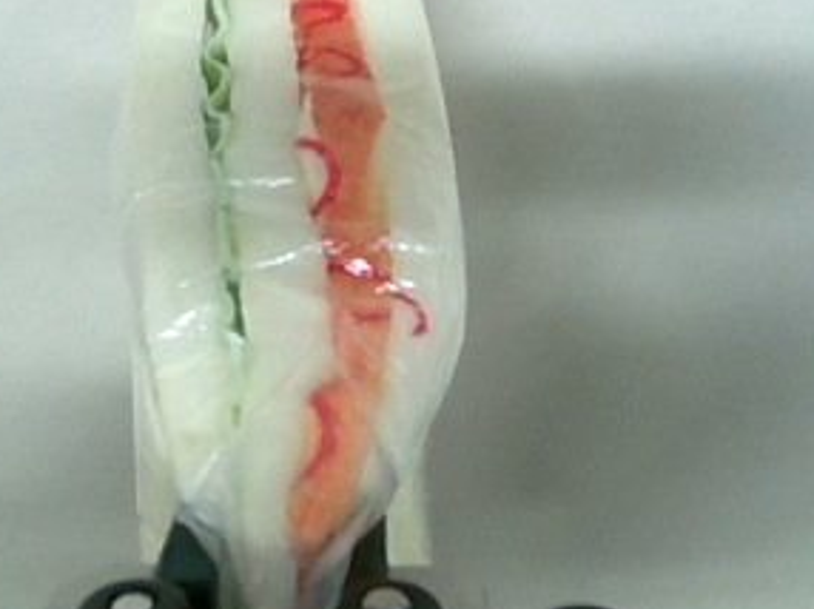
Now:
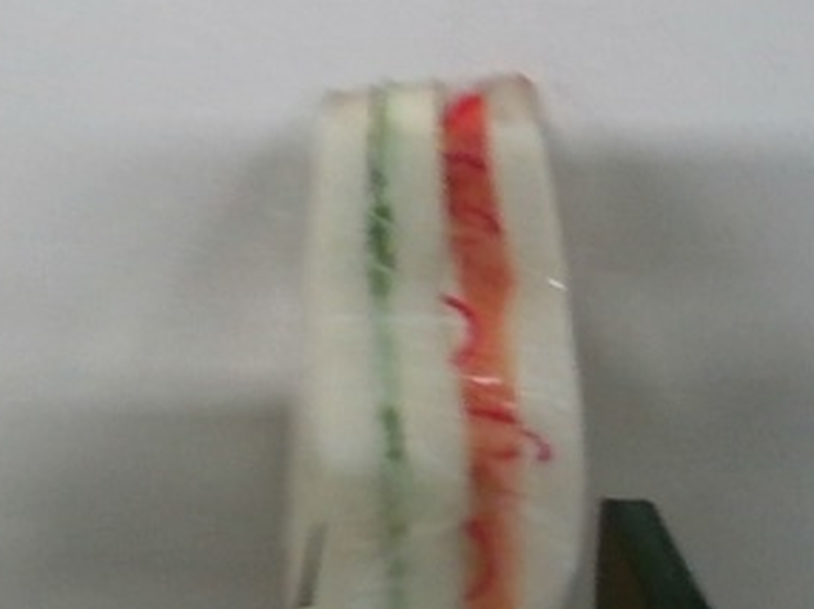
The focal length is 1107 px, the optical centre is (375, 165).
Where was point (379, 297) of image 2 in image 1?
moved
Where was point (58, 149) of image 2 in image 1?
out of view
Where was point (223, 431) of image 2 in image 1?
hidden
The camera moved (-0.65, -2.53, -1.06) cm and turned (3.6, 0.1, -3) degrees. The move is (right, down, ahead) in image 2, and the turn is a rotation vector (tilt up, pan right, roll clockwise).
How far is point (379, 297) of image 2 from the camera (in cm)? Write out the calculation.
Match in image 1: it moved, so can't triangulate
Estimated depth ≈ 20.7 cm
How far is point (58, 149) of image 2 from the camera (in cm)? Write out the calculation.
Match in image 1: out of view, so can't triangulate
Estimated depth ≈ 25.6 cm
